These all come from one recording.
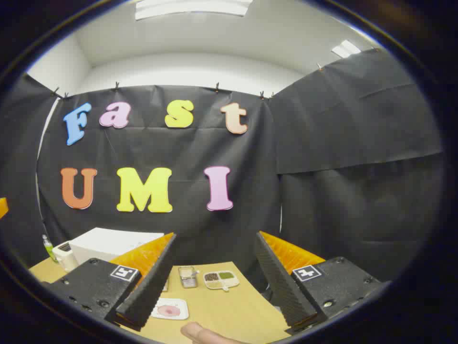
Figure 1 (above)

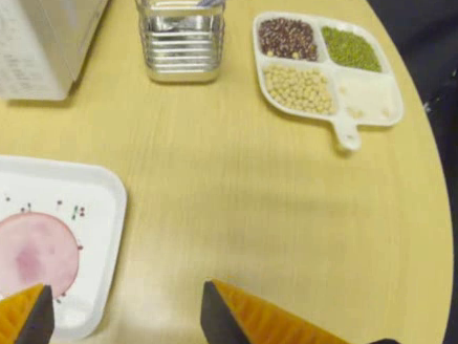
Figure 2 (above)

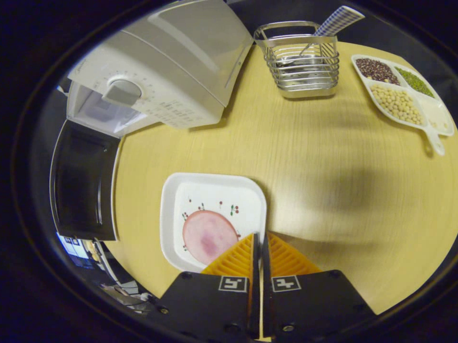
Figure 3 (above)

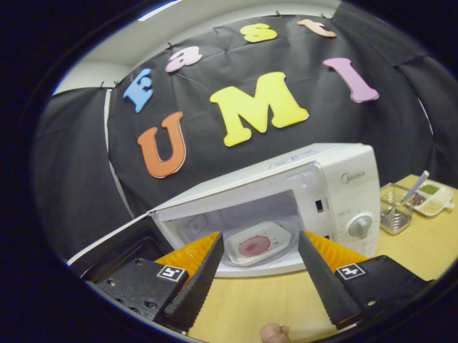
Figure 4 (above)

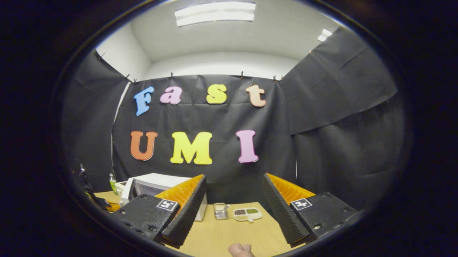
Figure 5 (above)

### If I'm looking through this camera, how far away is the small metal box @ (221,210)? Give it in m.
0.524 m

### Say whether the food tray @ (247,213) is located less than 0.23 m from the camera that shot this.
nope

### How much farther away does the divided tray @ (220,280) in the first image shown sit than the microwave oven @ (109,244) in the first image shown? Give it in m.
0.122 m

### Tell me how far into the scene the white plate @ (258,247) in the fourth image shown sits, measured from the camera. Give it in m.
0.323 m

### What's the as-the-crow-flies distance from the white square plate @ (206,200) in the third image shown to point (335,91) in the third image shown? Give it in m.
0.209 m

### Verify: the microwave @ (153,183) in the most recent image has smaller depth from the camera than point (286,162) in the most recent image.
yep

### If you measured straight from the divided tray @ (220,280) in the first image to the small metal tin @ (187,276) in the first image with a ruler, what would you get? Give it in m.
0.165 m

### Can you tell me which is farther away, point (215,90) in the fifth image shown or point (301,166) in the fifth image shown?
point (215,90) in the fifth image shown

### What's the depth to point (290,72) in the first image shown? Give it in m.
1.549 m

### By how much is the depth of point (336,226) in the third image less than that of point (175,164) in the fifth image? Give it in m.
0.731 m

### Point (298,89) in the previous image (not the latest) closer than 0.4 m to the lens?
nope

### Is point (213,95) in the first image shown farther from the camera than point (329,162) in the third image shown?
yep

